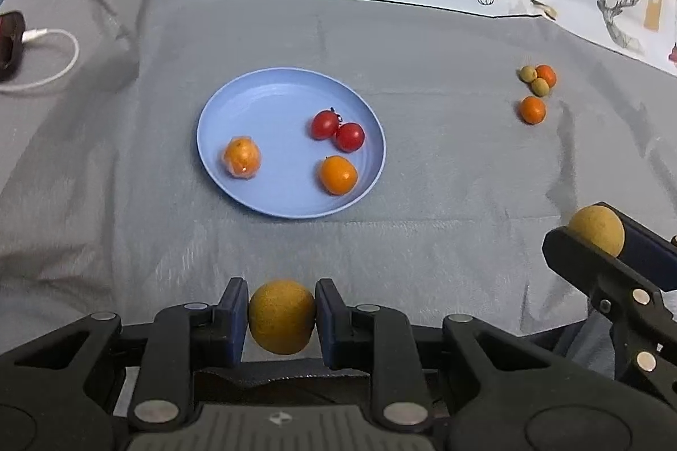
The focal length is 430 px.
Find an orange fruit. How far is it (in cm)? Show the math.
Pixel: (338, 176)
Endpoints: (325, 160), (349, 189)
Size in the image = sqrt((349 - 325)^2 + (189 - 160)^2) = 38 px
Actual size: about 3.8 cm
Depth = focal length * actual size / size in the image = 430 * 3.8 / 38 = 43.0 cm
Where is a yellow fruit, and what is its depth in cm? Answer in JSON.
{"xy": [281, 307], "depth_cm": 12.5}
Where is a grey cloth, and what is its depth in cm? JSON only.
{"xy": [72, 199], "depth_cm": 31.6}
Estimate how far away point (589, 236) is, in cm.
13.0
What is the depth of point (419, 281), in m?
0.382
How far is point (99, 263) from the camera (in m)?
0.320
